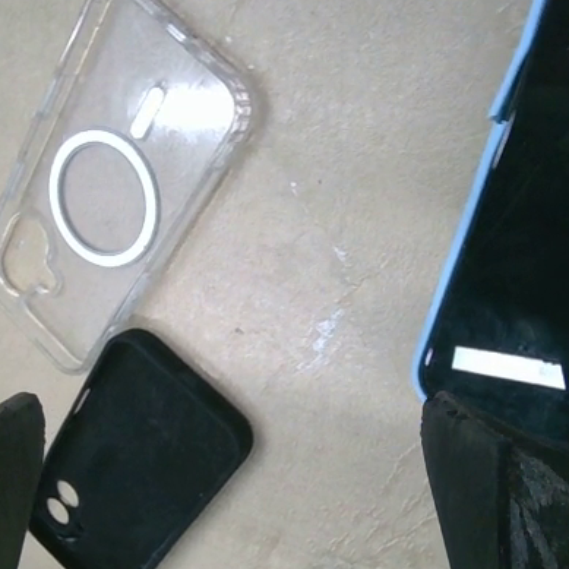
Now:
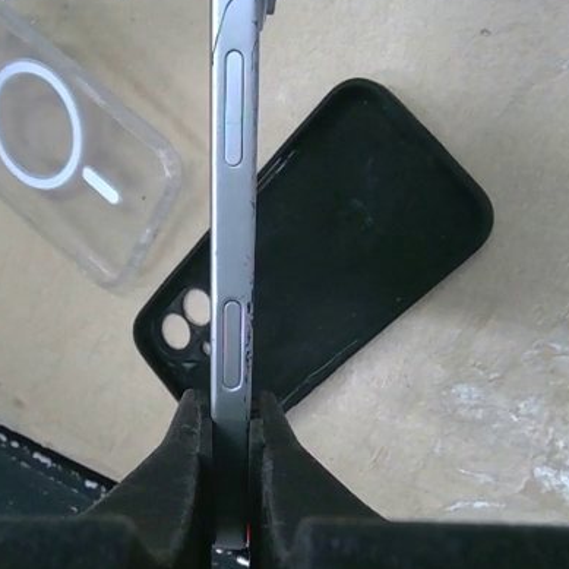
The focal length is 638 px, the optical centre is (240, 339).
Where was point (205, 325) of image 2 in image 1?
[76, 507]
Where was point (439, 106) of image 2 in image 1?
[215, 380]
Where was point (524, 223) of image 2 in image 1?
[290, 477]
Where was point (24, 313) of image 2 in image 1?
out of view
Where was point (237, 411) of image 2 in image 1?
on the gripper
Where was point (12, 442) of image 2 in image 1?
out of view
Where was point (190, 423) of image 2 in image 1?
on the gripper
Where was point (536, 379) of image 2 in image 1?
out of view
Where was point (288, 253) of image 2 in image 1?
[125, 475]
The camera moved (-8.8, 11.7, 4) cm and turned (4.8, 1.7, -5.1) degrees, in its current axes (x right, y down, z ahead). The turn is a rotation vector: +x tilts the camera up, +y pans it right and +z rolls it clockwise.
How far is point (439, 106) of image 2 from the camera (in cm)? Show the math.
Same point in image 1: (215, 380)
Lens distortion: small
Corrected for the turn = (215, 380) rotated by (-4.8, -1.7, 5.1) degrees = (190, 431)
Parallax in y = 431 - 106 = 325 px
Pixels from centre = 431 - 339 = 92 px
Depth = (focal length * move down - pixels from centre * move ahead) / parallax = (638 * 11.7 - 92 * 4) / 325 = (7464.6 - 368) / 325 = 7096.6 / 325 = 21.8 cm
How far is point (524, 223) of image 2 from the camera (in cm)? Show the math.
Same point in image 1: (290, 477)
Lens distortion: small
Corrected for the turn = (290, 477) rotated by (-4.8, -1.7, 5.1) degrees = (257, 537)
Parallax in y = 537 - 223 = 314 px
Pixels from centre = 537 - 339 = 198 px
Depth = (focal length * move down - pixels from centre * move ahead) / parallax = (638 * 11.7 - 198 * 4) / 314 = (7464.6 - 792) / 314 = 6672.6 / 314 = 21.3 cm
